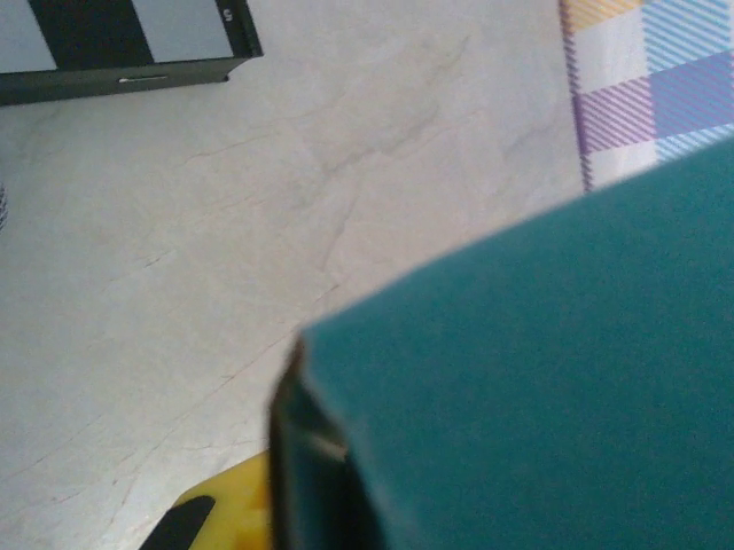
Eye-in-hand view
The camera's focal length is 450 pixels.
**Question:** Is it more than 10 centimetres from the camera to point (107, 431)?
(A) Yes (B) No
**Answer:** A

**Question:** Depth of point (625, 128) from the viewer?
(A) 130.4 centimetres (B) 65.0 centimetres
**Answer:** B

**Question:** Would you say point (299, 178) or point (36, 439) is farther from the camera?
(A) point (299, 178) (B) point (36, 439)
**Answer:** A

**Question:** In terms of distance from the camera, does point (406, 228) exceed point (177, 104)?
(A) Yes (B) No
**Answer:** A

